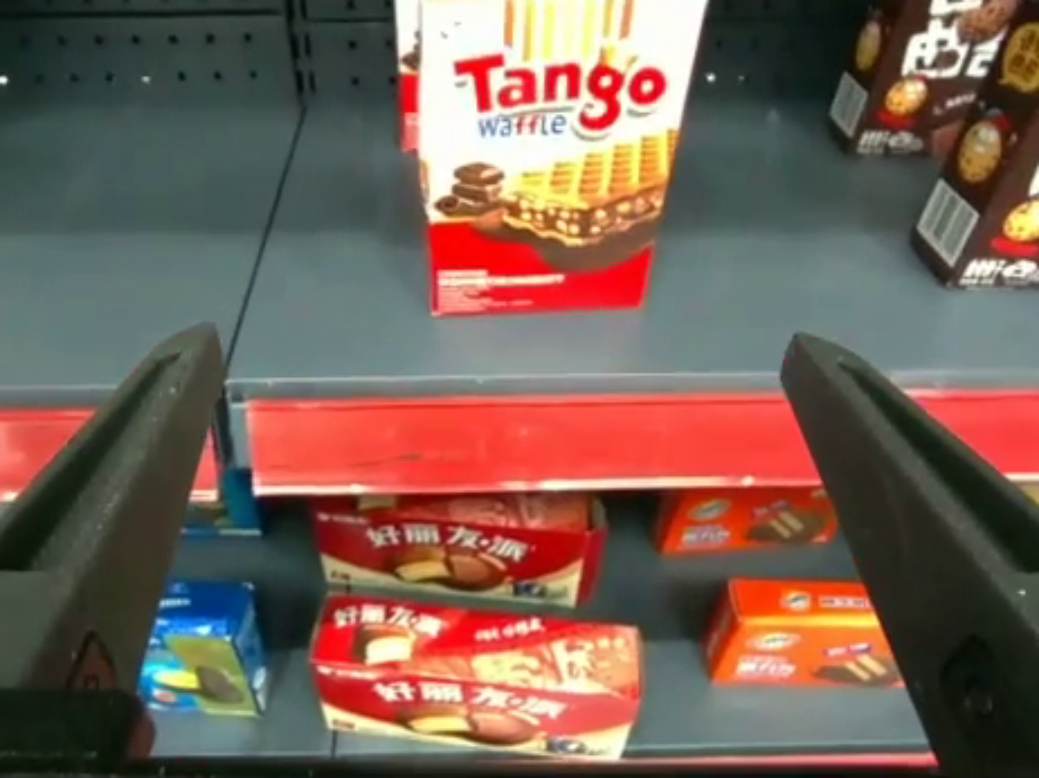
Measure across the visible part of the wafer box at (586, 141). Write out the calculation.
True size ≈ 9.9 cm
Endpoints: (419, 141), (678, 141)
Size in pixels = 678 − 419 = 259 px
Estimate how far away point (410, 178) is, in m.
0.417
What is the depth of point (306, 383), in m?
0.292
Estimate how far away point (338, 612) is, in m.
0.517
